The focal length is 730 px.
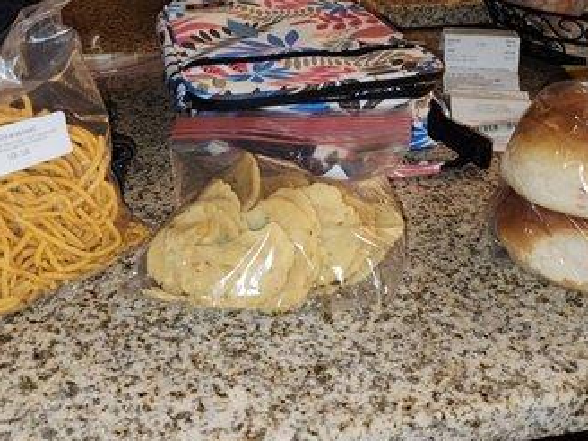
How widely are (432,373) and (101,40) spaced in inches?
29.0

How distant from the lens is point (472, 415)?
1.60 feet

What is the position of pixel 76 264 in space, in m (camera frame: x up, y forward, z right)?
(-0.03, 0.57, -0.17)

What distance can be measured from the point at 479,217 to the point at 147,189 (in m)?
0.32

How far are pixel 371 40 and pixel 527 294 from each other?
12.0 inches

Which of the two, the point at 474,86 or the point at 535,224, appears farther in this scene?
the point at 474,86

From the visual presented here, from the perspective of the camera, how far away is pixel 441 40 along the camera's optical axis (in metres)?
0.99

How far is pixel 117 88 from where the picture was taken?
3.08ft

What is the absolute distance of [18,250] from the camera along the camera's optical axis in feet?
1.76

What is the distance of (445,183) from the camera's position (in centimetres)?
75

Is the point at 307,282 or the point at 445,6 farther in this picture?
the point at 445,6

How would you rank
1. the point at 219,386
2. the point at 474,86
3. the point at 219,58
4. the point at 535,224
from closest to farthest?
the point at 219,386 → the point at 535,224 → the point at 219,58 → the point at 474,86

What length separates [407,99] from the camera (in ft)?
2.31

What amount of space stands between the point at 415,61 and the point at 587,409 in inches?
13.8

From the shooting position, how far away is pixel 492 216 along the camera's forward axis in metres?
0.65

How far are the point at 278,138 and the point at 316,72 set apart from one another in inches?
2.8

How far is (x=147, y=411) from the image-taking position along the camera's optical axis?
474 millimetres

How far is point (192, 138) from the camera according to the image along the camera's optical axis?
681mm

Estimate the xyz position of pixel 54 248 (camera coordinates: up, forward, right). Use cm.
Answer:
(-2, 56, -18)

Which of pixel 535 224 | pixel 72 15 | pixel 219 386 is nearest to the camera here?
pixel 219 386

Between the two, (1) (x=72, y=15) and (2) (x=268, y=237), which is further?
(1) (x=72, y=15)

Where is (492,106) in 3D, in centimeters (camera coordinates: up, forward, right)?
(13, 85, 23)

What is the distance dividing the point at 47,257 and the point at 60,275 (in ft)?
0.06
